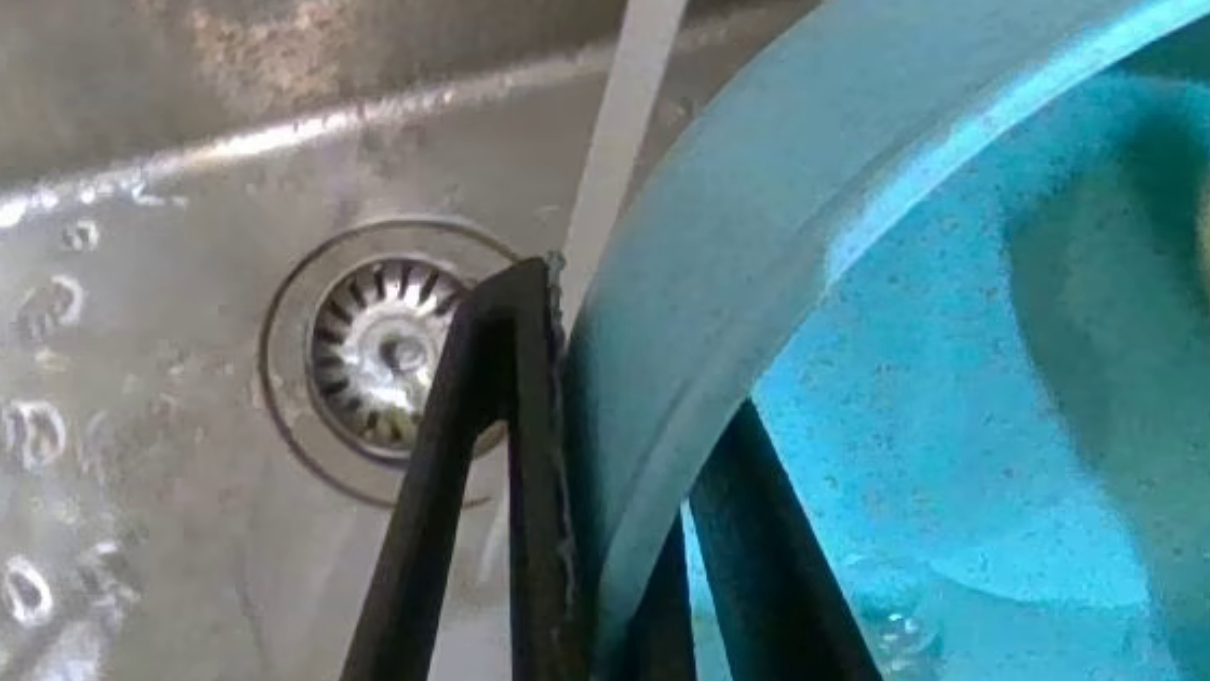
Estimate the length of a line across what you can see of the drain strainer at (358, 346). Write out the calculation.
True span ≈ 10.1 cm
Opposite edges: (305, 458), (420, 221)
Apparent span = sqrt((420 - 305)^2 + (458 - 221)^2) = 263 px
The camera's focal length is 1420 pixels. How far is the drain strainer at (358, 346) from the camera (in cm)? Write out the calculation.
Distance from the camera = focal length * true span / apparent span = 1420 * 10.1 / 263 = 54.5 cm
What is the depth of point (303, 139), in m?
0.540
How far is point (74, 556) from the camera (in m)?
0.483
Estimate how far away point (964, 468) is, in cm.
16.5
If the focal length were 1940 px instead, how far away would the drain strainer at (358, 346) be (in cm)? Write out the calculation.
Distance from the camera = focal length * true span / apparent span = 1940 * 10.1 / 263 = 74.5 cm
